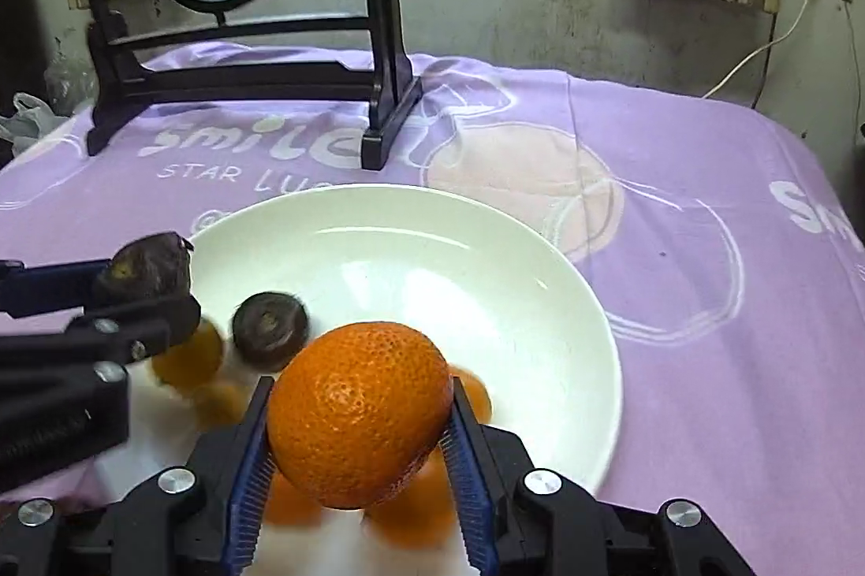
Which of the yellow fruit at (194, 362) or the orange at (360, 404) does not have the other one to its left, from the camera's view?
The yellow fruit.
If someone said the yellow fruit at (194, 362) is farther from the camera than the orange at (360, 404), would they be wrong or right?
Right.
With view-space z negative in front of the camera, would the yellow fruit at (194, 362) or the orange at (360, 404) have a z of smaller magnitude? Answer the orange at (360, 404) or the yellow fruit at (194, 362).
The orange.
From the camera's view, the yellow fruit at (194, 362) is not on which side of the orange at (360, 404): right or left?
Right.
